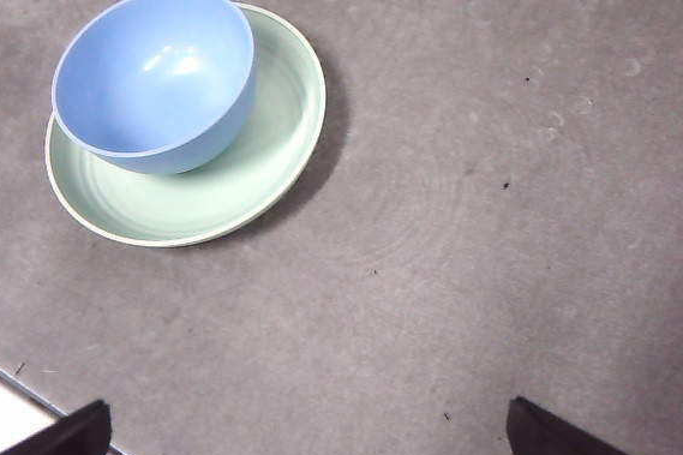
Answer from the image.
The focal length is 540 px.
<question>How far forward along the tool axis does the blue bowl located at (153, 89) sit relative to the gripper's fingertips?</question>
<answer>I'd say 32.6 cm.</answer>
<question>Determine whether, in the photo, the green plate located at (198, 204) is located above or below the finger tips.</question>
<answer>The green plate located at (198, 204) appears above the finger tips in the photo.</answer>
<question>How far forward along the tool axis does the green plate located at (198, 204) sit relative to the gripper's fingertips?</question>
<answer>I'd say 26.0 cm.</answer>
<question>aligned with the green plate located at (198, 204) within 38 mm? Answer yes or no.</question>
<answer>no</answer>
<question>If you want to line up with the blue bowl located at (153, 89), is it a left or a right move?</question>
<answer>Left, as far as I can tell.</answer>
